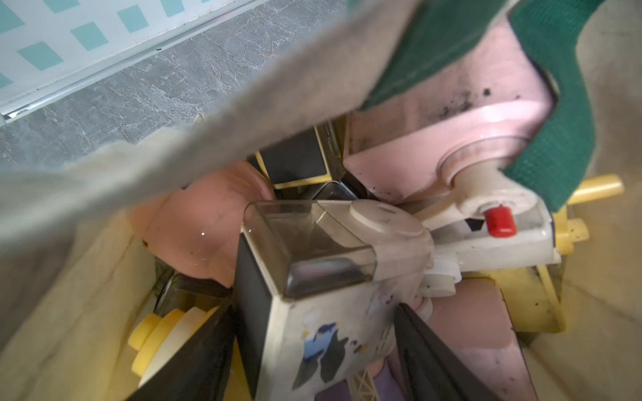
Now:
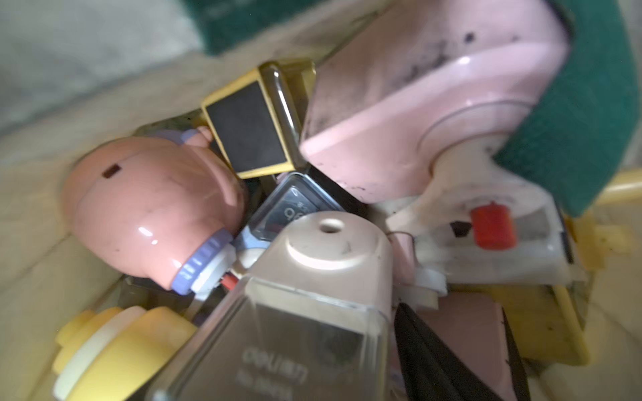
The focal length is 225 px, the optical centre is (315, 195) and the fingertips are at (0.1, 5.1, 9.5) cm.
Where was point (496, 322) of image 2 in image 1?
[498, 299]
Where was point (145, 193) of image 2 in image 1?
[215, 201]
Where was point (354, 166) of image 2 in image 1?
[386, 175]
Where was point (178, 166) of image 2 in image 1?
[235, 179]
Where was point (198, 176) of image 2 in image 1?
[251, 184]
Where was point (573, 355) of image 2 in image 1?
[554, 324]
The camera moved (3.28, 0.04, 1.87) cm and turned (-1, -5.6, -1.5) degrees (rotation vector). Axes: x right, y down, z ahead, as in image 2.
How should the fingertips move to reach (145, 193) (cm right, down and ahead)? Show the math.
Same point in image 1: (215, 201)
Lens distortion: small
Without the rotation = (215, 201) rotated by (1, 5.6, 1.5) degrees = (240, 195)
Disparity in x = 240 - 145 = 95 px
Pixels from centre = 240 - 315 = -75 px
Depth = (focal length × move right - pixels from centre × move ahead) / disparity = (225 × 3.28 - (-75) × 1.87) / 95 = (738 - (-140.25)) / 95 = 878.25 / 95 = 9.2 cm
Right of the camera = (x - centre x) × depth / focal length = (145 - 315) × 9.2 / 225 = -7.0 cm
Down from the camera = (y - centre y) × depth / focal length = (193 - 195) × 9.2 / 225 = -0.1 cm
Offset = (right, down, depth) - fingertips = (-7.0, -0.1, 9.2) - (0.1, 5.1, 9.5) = (-7.1, -5.2, -0.3) cm
Would closing now pinch that exact spot? no
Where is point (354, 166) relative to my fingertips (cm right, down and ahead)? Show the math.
Same point in image 1: (386, 175)
Lens distortion: small
Without the rotation = (386, 175) rotated by (1, 5.6, 1.5) degrees = (412, 172)
Disparity in x = 412 - 354 = 58 px
Pixels from centre = 412 - 315 = 97 px
Depth = (focal length × move right - pixels from centre × move ahead) / disparity = (225 × 3.28 - 97 × 1.87) / 58 = (738 - 181.39) / 58 = 556.61 / 58 = 9.6 cm
Right of the camera = (x - centre x) × depth / focal length = (354 - 315) × 9.6 / 225 = 1.7 cm
Down from the camera = (y - centre y) × depth / focal length = (166 - 195) × 9.6 / 225 = -1.2 cm
Offset = (right, down, depth) - fingertips = (1.7, -1.2, 9.6) - (0.1, 5.1, 9.5) = (1.6, -6.3, 0.1) cm
Would closing now pinch that exact spot? no
